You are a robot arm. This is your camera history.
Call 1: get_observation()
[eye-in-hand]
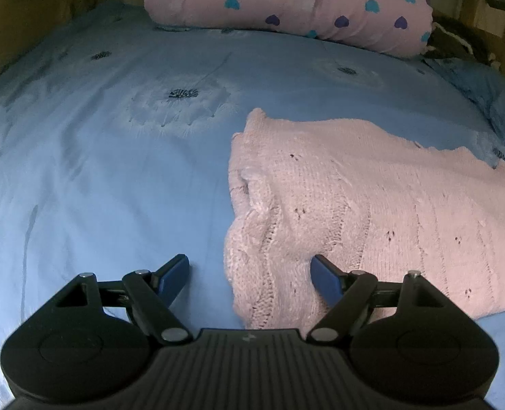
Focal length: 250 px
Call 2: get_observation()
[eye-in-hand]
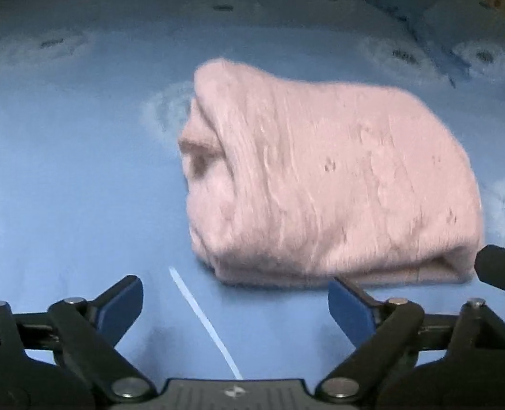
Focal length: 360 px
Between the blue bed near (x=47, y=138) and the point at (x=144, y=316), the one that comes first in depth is the point at (x=144, y=316).
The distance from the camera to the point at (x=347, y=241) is 0.195 m.
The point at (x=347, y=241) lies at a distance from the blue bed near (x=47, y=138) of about 0.287 m.
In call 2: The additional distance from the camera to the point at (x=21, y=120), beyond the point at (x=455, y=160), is 0.087 m.
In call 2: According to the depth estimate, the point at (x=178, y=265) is 0.216 m from the camera.
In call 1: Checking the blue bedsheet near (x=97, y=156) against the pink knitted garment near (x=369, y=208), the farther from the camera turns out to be the blue bedsheet.
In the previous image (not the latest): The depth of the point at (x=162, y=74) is 0.385 m.
